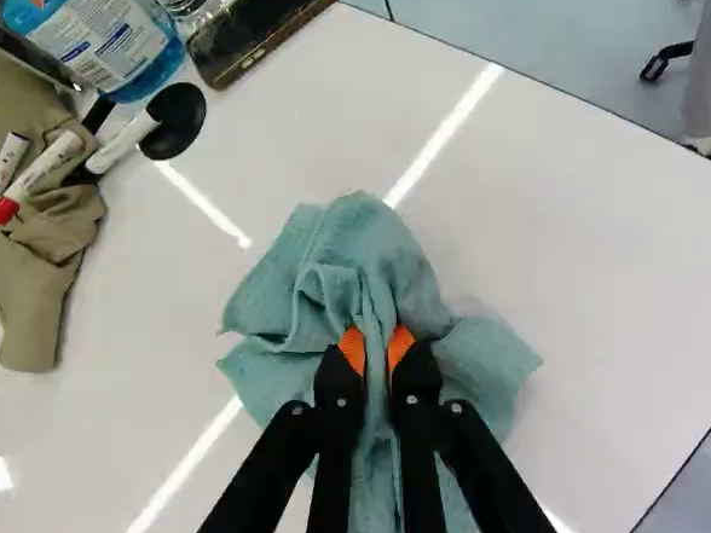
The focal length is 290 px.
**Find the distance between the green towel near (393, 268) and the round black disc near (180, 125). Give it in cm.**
29.3 centimeters

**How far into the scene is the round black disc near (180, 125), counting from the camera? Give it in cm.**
31.8 centimeters

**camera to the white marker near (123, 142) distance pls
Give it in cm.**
31.8 centimeters

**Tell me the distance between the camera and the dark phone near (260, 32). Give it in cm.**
29.8 centimeters

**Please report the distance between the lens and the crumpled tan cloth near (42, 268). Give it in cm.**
30.2 centimeters

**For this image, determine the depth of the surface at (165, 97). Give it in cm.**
33.3 centimeters

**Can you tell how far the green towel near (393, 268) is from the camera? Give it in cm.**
16.4 centimeters

